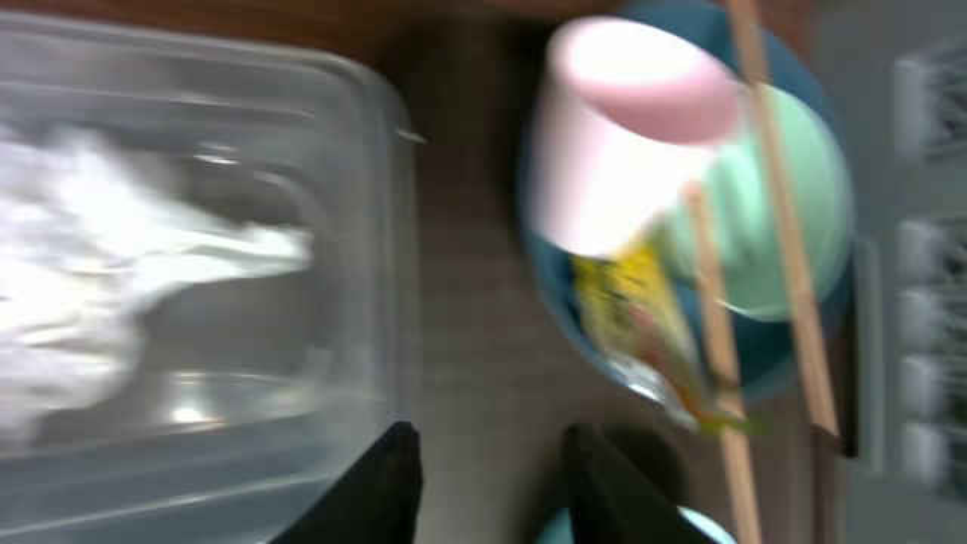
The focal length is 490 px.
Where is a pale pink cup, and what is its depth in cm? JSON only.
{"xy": [639, 108], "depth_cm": 18.6}
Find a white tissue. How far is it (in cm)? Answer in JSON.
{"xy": [109, 244], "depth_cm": 16.8}
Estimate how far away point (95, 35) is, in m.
0.196
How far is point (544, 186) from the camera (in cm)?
20.7
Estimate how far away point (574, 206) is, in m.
0.205
